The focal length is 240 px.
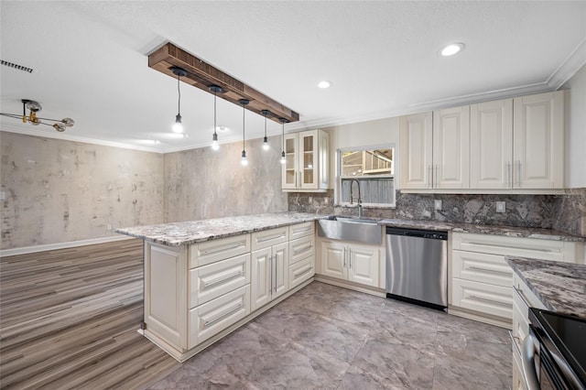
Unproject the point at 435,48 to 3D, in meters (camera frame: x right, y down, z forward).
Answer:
(1.16, -1.19, 1.95)

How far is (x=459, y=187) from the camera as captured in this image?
2744 mm

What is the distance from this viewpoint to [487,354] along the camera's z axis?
6.39 ft

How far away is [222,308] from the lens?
2096 millimetres

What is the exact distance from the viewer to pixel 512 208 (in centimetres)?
274

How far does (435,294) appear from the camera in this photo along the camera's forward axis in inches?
105

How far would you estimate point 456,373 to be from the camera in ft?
5.74

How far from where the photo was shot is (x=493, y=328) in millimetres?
2342

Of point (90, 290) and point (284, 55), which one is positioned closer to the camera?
point (284, 55)

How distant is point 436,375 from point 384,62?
2.56 m

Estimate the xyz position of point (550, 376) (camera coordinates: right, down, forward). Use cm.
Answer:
(78, 55, 72)

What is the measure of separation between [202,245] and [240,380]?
989 mm

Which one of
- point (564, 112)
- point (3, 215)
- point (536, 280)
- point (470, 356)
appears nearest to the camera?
point (536, 280)

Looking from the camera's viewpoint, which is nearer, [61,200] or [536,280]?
[536,280]

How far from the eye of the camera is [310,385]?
1.63 meters

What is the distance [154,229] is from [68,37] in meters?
1.66

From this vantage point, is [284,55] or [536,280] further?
[284,55]

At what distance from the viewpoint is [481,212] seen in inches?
114

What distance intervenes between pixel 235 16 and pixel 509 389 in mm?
3096

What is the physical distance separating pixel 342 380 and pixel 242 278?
1.14m

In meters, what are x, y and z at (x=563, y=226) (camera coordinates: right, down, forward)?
(2.71, 0.32, 2.40)

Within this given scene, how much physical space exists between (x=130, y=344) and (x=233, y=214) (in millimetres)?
3456

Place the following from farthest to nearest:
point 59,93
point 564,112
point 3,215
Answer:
point 3,215 > point 59,93 > point 564,112
